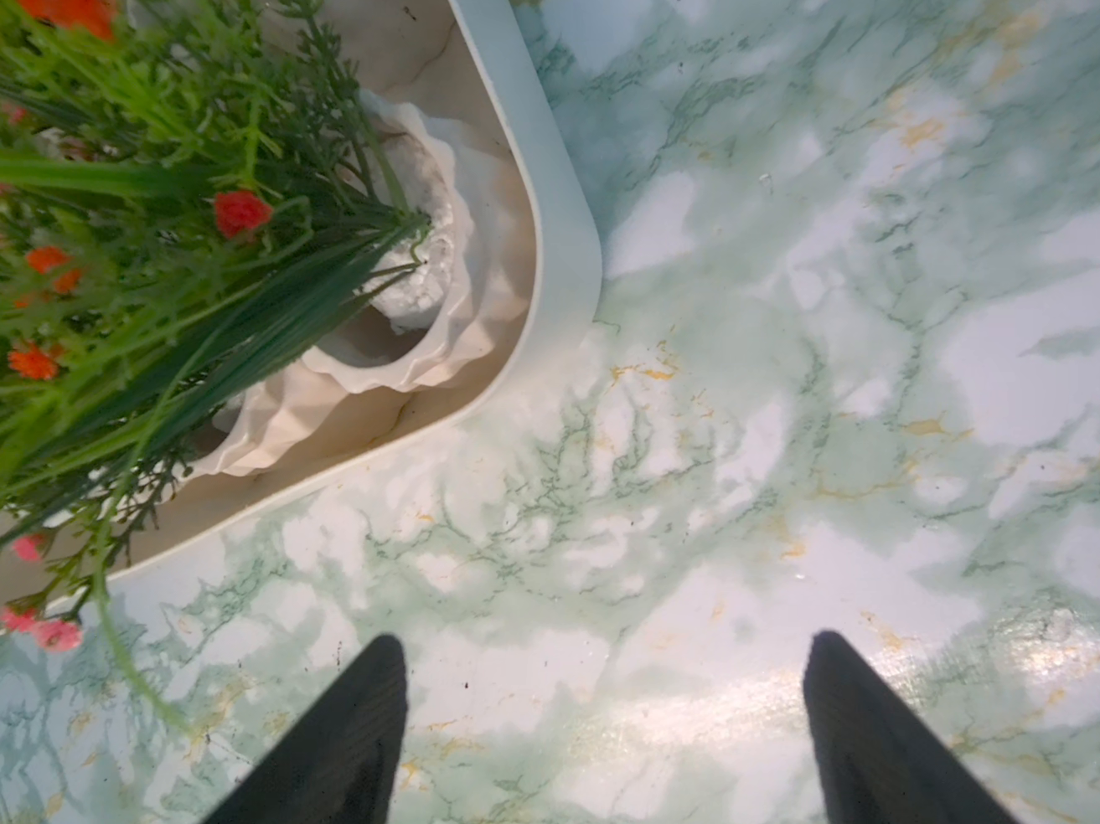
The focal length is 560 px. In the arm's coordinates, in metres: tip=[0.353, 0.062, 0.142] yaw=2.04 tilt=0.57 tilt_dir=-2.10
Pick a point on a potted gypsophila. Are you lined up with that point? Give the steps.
Potted gypsophila: at (82, 204)
Going straight down, the gripper lands at: (705, 490)
Offset right in the picture ≈ -0.101 m
Offset up in the picture ≈ 0.077 m
Picture right, in the arm's axes = (cos(yaw), sin(yaw)) = (cos(2.04), sin(2.04)) = (-0.452, 0.892)
Picture up, in the arm's axes = (-sin(yaw), cos(yaw)) = (-0.892, -0.452)
Move = offset right × picture right + offset up × picture up = -0.101 × (-0.452, 0.892) + 0.077 × (-0.892, -0.452) = (-0.023, -0.125) m
Target = tip + move = (0.353, 0.062) + (-0.023, -0.125) = (0.330, -0.063) m
Distance to move = √((-0.023)² + (-0.125)²) = 0.127 m
Lined up (within 0.02 m)? 0.127 ≥ 0.02, so no
